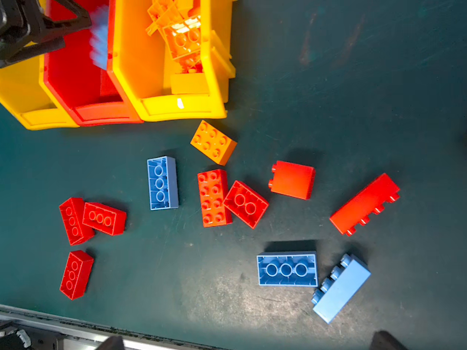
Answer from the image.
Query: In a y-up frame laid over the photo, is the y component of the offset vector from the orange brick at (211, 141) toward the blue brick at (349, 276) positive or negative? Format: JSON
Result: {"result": "negative"}
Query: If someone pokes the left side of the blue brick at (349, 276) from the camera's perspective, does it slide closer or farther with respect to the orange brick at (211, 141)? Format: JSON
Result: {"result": "farther"}
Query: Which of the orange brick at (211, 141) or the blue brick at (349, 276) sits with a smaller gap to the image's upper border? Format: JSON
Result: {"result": "the orange brick"}
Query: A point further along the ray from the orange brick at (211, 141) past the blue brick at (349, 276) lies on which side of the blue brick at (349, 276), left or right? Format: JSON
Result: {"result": "right"}
